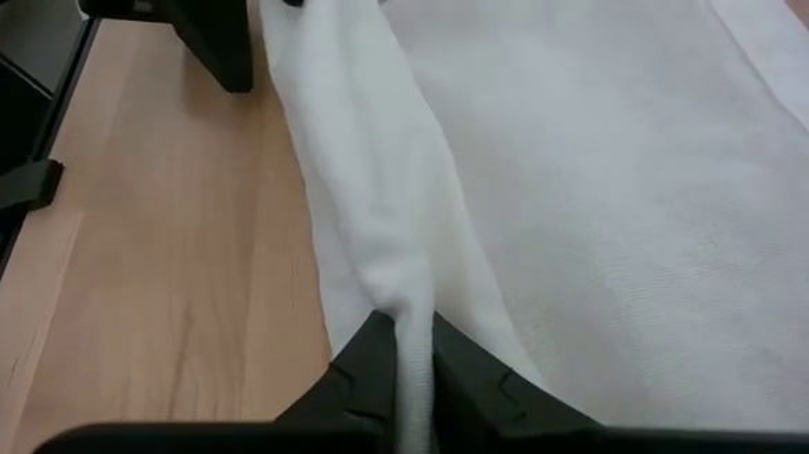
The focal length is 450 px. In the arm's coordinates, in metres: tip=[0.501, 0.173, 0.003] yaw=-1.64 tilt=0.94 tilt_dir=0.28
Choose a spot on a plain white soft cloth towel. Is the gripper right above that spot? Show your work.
Plain white soft cloth towel: at (552, 144)
Where the gripper would land: (412, 327)
Offset right in the image: about 0.040 m
Offset up in the image: about 0.045 m
Image right, in the arm's axes = (cos(yaw), sin(yaw)) = (cos(-1.64), sin(-1.64)) = (-0.069, -0.998)
Image up, in the arm's axes = (-sin(yaw), cos(yaw)) = (0.998, -0.069)
Move = offset right * image right + offset up * image up = 0.040 * (-0.069, -0.998) + 0.045 * (0.998, -0.069) = (0.042, -0.043) m
New position = tip + move = (0.501, 0.173) + (0.042, -0.043) = (0.543, 0.130) m
Distance to move = sqrt(0.042^2 + (-0.043)^2) = 0.060 m
Lined up (within 0.02 m)? 0.060 >= 0.02, so no
